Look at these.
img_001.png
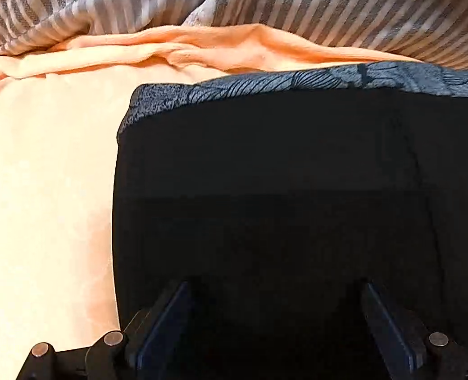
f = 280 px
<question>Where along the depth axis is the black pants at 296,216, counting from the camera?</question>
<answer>I'd say 10.9 cm.</answer>
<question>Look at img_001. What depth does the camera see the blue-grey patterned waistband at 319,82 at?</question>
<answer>That's 12.6 cm.</answer>
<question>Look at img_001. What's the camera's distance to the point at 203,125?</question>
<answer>Approximately 12.3 cm.</answer>
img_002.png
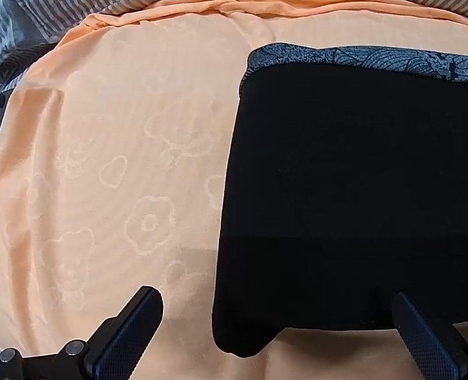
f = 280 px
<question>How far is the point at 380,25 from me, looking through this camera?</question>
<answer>Roughly 26.4 cm.</answer>
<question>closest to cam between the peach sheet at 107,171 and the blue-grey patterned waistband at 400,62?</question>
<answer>That would be the blue-grey patterned waistband.</answer>
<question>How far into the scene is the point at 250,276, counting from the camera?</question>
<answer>I'd say 13.1 cm.</answer>
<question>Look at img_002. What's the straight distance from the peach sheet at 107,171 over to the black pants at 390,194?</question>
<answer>They're about 23.9 cm apart.</answer>
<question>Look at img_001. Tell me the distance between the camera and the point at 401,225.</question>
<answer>The point at 401,225 sits about 10.2 cm away.</answer>
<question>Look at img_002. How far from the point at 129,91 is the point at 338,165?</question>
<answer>That's roughly 24.4 cm.</answer>
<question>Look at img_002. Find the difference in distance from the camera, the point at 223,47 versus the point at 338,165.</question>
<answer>Something like 15.5 cm.</answer>
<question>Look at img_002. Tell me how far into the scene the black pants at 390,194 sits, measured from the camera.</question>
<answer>Roughly 12.5 cm.</answer>
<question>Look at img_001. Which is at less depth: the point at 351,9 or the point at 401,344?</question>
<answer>Should be the point at 401,344.</answer>
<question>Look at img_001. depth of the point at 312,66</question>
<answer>Roughly 21.9 cm from the viewpoint.</answer>
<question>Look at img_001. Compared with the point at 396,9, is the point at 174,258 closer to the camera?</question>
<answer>yes</answer>
